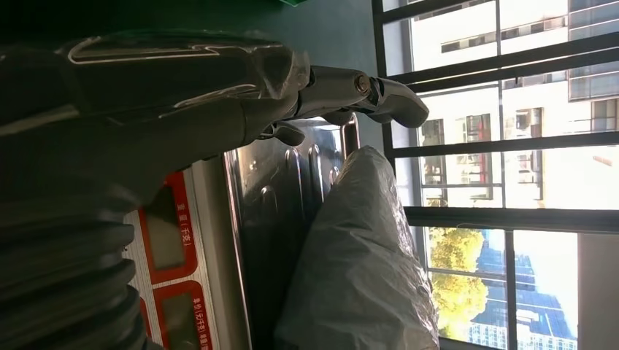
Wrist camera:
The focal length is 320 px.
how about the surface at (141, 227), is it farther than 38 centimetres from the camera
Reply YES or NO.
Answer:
NO
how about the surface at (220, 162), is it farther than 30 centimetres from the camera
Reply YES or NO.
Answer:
NO
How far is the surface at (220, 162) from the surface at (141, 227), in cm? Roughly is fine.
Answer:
Straight-line distance, the surface at (220, 162) to the surface at (141, 227): 6 centimetres.
